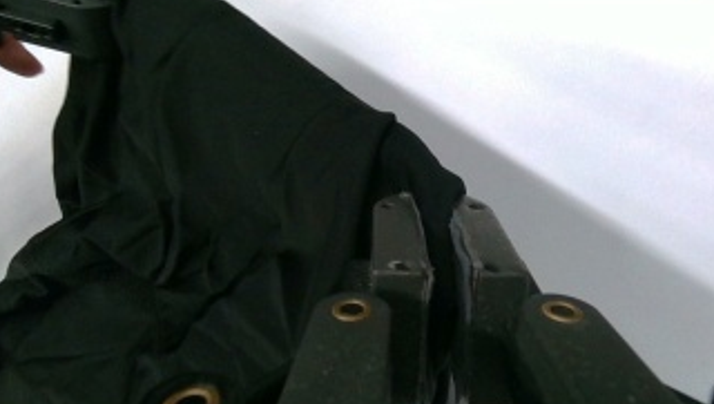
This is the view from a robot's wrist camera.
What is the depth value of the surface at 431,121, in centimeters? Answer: Depth: 20.6 centimeters.
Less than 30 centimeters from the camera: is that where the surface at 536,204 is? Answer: yes
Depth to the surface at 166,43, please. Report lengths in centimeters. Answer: I'd say 19.1 centimeters.
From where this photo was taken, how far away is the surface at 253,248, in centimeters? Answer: Close to 18.8 centimeters.
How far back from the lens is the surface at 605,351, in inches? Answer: 2.4 inches from the camera.
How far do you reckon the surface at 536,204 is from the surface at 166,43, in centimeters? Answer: I'd say 15.3 centimeters.
